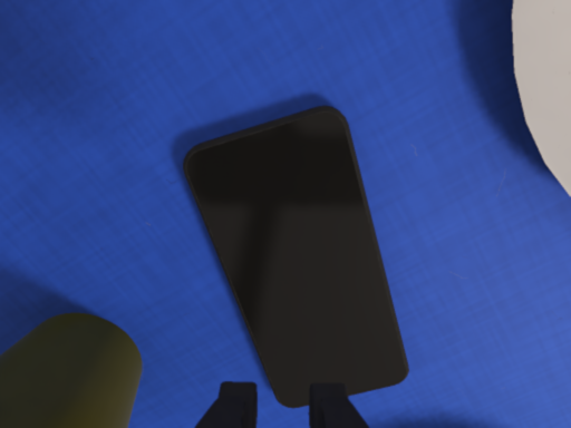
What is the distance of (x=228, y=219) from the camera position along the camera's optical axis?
0.176 m

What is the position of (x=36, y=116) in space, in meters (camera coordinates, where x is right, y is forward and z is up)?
(-0.102, 0.169, 0.040)

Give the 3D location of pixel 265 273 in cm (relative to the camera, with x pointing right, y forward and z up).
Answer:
(-0.9, 18.6, -2.7)

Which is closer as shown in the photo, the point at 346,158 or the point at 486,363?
the point at 346,158

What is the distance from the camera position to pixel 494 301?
0.658 feet

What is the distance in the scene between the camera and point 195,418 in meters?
0.228

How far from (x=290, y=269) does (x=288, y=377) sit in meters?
0.061

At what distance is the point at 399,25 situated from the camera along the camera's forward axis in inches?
6.17

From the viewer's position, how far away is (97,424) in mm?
156

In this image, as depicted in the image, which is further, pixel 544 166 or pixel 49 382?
pixel 544 166

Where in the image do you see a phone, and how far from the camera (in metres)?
(300, 252), 0.182 metres

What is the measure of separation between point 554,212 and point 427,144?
6.7 centimetres

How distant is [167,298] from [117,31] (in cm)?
11.8

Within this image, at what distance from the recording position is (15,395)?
14.5 cm

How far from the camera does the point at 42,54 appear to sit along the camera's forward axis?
160 mm

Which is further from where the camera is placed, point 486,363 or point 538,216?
point 486,363

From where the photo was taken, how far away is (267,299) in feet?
0.625
